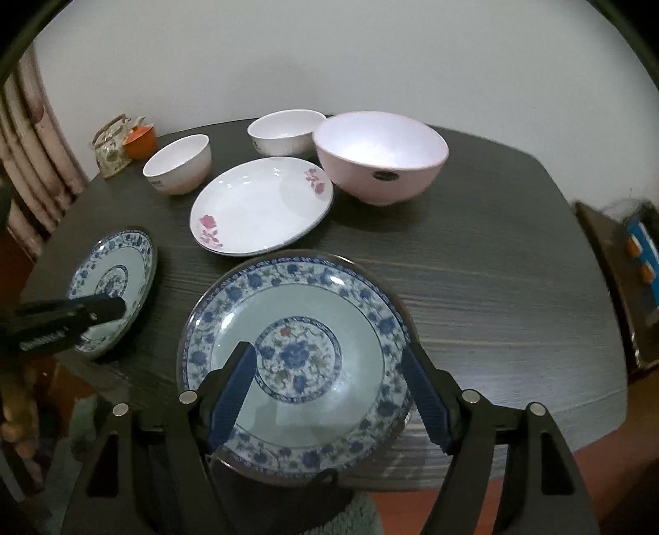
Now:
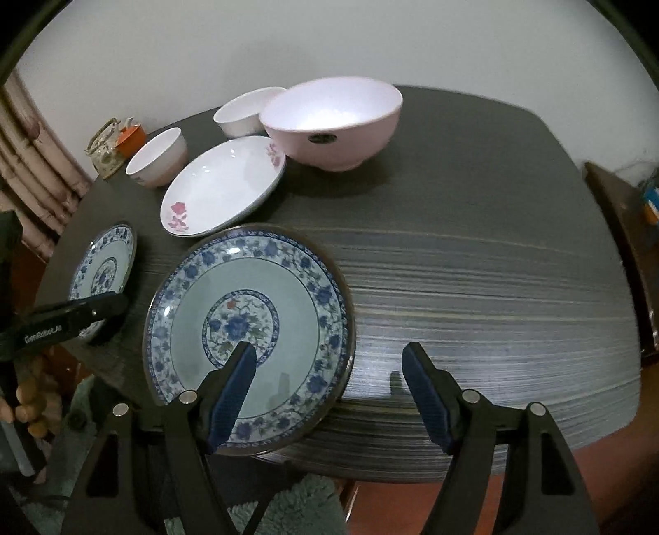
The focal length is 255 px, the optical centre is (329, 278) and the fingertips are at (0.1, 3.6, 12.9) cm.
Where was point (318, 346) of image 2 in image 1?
[384, 373]
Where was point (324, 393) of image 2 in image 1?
[396, 415]
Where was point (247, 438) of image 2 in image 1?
[317, 467]
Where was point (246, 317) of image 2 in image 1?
[304, 345]
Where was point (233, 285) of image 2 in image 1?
[285, 311]
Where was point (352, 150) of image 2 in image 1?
[402, 189]
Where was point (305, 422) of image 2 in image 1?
[381, 444]
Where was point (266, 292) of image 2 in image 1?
[324, 320]
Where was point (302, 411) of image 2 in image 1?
[375, 434]
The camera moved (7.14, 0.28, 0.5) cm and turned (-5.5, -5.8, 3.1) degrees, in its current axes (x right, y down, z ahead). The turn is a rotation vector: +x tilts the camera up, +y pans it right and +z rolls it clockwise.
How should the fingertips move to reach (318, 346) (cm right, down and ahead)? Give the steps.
Same point in image 1: (384, 373)
Lens distortion: small
With the camera's turn undone = (384, 373) rotated by (5.5, 5.8, -3.1) degrees = (414, 344)
Parallax in x = 414 - 318 = 96 px
Pixels from centre = 414 - 329 = 85 px
Depth = (focal length × move right - pixels from centre × move ahead) / parallax = (255 × 7.14 - 85 × 0.5) / 96 = (1820.7 - 42.5) / 96 = 1778.2 / 96 = 18.5 cm
Right of the camera ≈ -0.8 cm
Down from the camera ≈ 5.1 cm
Offset = (right, down, depth) - fingertips = (-0.8, 5.1, 18.5) - (0.1, 3.6, 12.9) = (-0.9, 1.5, 5.6) cm
Between the fingers? no
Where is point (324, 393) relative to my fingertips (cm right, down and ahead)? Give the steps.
Same point in image 1: (396, 415)
Lens distortion: too large to triangulate
Depth by eye ≈ 15.4 cm
Right of the camera ≈ -0.3 cm
Down from the camera ≈ 7.4 cm
Offset = (right, down, depth) - fingertips = (-0.3, 7.4, 15.4) - (0.1, 3.6, 12.9) = (-0.4, 3.8, 2.5) cm
Between the fingers? no
